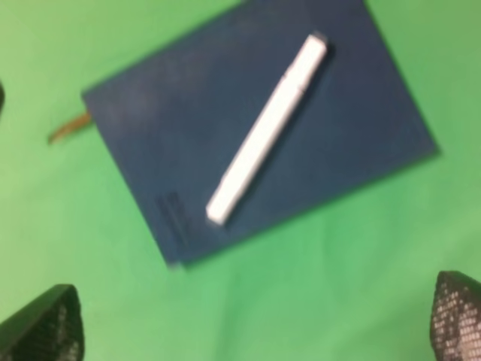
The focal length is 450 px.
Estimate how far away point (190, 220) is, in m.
0.345
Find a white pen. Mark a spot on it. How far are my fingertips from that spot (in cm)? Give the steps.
Where the fingertips would meet: at (256, 299), depth ~ 12.0 cm
White pen: at (267, 132), depth ~ 32.1 cm
Ahead = object depth - fingertip depth = 32.1 - 12.0 = 20.1 cm
Right of the fingertips ~ 1.5 cm
Down from the fingertips ~ -6.7 cm
Distance = sqrt(ahead**2 + right**2 + down**2) = sqrt(20.1**2 + 1.5**2 + (-6.7)**2) = 21.2 cm
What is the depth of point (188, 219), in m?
0.345
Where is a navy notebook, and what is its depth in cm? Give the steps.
Location: (173, 128)
Opposite edges: (127, 184), (388, 52)
Size in the image = sqrt((388 - 127)**2 + (184 - 52)**2) = 292 px
Physical size ~ 21.3 cm
Depth = focal length * physical size / size in the image = 450 * 21.3 / 292 = 32.8 cm
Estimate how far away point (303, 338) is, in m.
0.342
